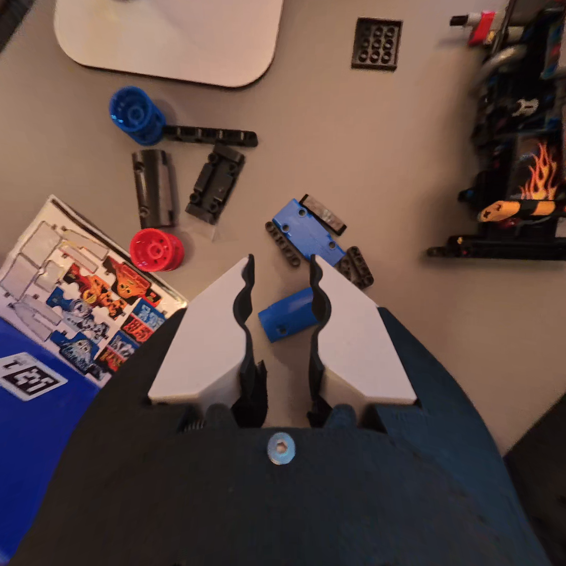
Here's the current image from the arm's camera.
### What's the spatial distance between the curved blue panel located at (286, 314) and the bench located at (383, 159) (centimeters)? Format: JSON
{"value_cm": 13.4}

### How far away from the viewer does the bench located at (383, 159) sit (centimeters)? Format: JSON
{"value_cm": 17.5}

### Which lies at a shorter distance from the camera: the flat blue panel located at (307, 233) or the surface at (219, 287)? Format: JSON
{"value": "surface at (219, 287)"}

